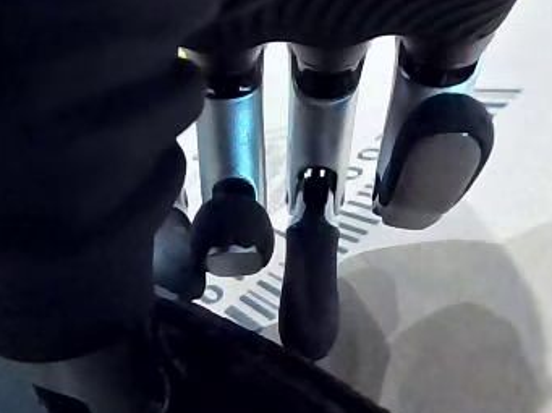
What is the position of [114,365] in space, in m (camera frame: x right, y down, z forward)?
(-0.024, 0.024, 0.069)

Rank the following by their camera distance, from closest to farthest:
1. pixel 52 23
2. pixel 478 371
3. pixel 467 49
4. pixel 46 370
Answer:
pixel 52 23 → pixel 46 370 → pixel 467 49 → pixel 478 371

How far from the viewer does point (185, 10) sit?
0.169 ft

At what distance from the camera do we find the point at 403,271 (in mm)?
160

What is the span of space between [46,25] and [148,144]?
1.7 centimetres

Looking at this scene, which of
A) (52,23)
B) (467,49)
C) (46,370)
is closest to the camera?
(52,23)

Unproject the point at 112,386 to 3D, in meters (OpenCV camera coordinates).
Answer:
(-0.026, 0.028, 0.072)

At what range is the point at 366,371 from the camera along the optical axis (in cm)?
13.9

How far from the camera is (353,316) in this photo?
0.153 m

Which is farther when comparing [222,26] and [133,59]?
[222,26]

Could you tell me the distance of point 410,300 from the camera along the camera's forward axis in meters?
0.151

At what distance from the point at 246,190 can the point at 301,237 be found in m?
0.019

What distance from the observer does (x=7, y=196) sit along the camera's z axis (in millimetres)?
49

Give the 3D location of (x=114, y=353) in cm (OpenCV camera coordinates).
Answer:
(-2.4, 2.1, 6.8)

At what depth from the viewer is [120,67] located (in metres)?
0.049

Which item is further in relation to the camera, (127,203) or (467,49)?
(467,49)

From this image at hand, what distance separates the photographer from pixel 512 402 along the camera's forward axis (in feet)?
0.394

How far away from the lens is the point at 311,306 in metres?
0.120

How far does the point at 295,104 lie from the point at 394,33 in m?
0.046

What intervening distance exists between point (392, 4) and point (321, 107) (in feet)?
0.158

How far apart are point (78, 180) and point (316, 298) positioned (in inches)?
3.13

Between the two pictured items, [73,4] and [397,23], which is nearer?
[73,4]

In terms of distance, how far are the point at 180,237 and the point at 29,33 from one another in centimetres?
8.2
